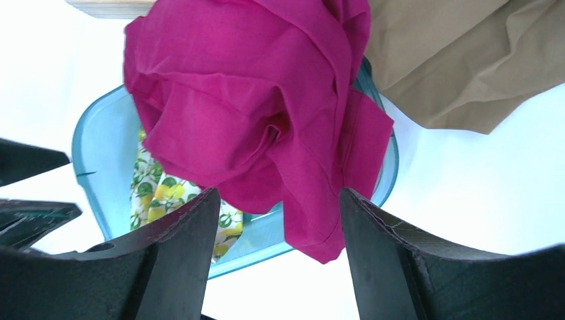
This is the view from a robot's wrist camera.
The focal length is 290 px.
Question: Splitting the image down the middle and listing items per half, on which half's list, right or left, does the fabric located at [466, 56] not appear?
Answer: Left.

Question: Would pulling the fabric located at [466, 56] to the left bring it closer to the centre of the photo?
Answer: Yes.

